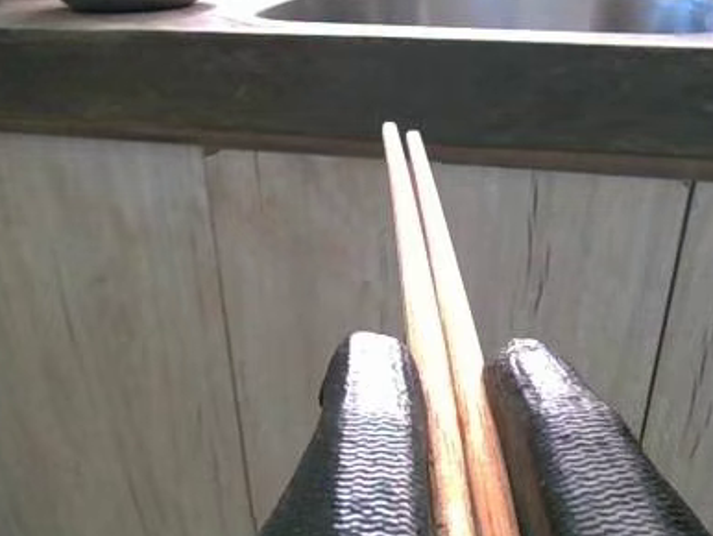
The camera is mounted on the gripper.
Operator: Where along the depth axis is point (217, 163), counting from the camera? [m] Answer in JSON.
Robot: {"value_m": 0.641}
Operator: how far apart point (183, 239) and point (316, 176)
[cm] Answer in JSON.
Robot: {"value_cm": 15.2}
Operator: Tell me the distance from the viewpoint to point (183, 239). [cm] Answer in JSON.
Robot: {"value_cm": 69.1}
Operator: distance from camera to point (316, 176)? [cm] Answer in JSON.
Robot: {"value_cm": 61.8}
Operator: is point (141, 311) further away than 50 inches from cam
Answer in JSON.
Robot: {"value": false}
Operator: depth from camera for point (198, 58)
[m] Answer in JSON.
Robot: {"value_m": 0.587}
